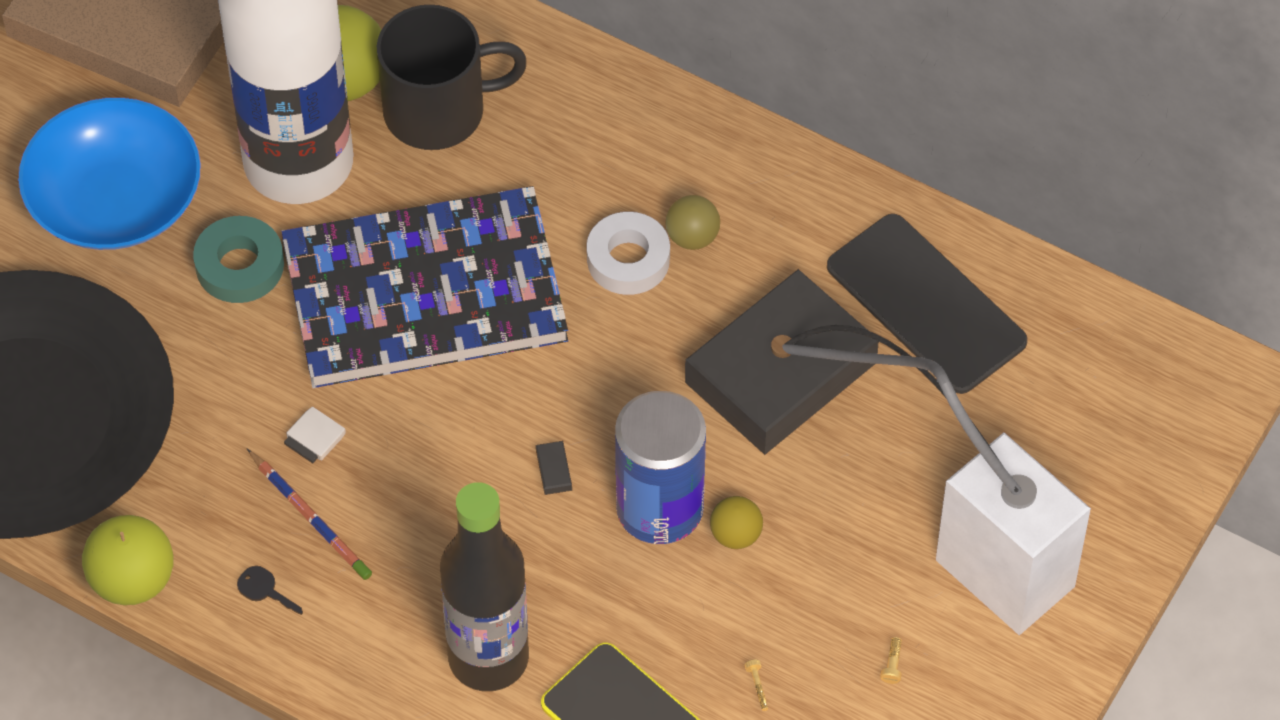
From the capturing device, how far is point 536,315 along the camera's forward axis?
3.036 meters

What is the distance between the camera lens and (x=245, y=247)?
3085 millimetres

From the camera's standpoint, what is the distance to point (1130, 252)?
11.358ft

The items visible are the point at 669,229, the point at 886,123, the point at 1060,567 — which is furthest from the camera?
the point at 886,123

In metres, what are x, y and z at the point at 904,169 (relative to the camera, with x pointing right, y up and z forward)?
(0.239, 0.172, 3.551)

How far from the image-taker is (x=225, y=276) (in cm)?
305.2

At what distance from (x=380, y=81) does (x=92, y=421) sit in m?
0.357

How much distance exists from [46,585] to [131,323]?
222 millimetres

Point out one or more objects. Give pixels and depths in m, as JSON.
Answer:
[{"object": "mug", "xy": [436, 76], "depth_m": 3.169}, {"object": "ball", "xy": [736, 522], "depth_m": 2.917}]

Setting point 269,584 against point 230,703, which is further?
point 230,703

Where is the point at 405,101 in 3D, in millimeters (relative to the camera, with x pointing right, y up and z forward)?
(-184, 203, 3087)

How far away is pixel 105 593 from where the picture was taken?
9.476ft

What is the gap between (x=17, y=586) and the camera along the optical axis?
145.94 inches

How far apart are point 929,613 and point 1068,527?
0.152m

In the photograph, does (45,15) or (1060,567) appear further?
(45,15)

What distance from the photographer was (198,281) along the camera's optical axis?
3072mm

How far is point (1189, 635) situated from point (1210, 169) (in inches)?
22.22

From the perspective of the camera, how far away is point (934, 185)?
11.631 ft
